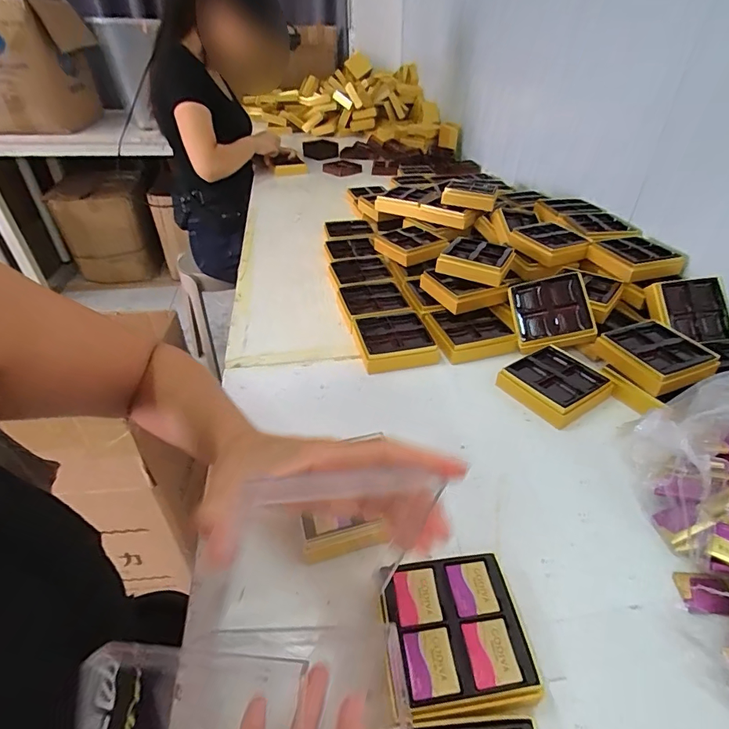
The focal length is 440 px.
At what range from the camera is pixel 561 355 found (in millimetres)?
565

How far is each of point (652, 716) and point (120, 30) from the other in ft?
8.884

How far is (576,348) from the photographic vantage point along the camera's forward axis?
60.5 centimetres

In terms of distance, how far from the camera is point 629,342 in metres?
0.541

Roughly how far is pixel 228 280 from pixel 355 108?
1.038 m

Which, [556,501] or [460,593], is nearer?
[460,593]

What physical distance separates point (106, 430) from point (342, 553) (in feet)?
1.722

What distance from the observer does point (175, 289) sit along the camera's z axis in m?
2.523

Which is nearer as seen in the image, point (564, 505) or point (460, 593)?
point (460, 593)

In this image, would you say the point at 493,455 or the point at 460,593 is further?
the point at 493,455

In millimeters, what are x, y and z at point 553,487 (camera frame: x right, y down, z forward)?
(187, 121, 420)

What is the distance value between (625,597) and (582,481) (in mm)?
111

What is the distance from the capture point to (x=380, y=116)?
2014 millimetres

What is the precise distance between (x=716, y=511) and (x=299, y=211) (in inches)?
40.48

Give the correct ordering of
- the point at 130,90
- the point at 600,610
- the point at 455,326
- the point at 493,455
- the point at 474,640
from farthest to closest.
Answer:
the point at 130,90 → the point at 455,326 → the point at 493,455 → the point at 600,610 → the point at 474,640

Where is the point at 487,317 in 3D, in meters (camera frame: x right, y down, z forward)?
(0.179, -0.068, 0.629)

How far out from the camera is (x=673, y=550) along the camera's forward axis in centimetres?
36.7

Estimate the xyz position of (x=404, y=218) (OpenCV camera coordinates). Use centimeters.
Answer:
(8.5, -30.4, 91.4)

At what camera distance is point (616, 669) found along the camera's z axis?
0.303 metres

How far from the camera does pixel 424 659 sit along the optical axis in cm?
28.6

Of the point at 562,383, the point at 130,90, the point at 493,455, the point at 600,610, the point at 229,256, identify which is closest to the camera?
the point at 600,610

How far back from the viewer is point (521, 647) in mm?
290

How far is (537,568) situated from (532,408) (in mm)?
197
